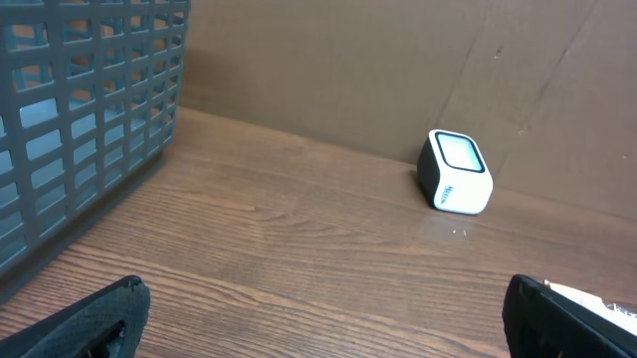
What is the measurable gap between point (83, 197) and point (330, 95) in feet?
1.41

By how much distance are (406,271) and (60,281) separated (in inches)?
12.93

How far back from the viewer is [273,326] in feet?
0.89

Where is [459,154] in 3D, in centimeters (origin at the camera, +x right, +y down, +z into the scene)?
(22.2, -4.0, 51.3)

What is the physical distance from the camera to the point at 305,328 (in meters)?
0.28

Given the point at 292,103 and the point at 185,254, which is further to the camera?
the point at 292,103

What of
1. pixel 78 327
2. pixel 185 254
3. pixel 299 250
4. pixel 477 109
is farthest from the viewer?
pixel 477 109

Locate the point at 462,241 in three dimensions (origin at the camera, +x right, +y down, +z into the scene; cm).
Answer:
(19.6, 8.4, 44.1)

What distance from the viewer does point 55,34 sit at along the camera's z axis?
0.19m

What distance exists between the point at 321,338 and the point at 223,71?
51.0 cm

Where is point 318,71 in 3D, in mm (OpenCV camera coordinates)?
(-2, -196, 582)

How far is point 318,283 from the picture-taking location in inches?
12.68

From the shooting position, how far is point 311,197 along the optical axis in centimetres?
45.2

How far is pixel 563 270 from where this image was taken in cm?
43.5

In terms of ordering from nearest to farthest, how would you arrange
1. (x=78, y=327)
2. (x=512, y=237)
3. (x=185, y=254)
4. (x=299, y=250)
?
1. (x=78, y=327)
2. (x=185, y=254)
3. (x=299, y=250)
4. (x=512, y=237)

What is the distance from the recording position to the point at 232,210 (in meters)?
0.39

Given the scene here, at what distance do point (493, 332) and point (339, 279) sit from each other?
159 millimetres

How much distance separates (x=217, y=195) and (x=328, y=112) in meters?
0.29

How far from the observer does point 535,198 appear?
2.032ft

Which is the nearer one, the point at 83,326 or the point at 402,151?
the point at 83,326

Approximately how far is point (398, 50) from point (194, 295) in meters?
0.48

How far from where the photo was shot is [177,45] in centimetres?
36.6

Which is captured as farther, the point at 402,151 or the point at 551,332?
the point at 402,151
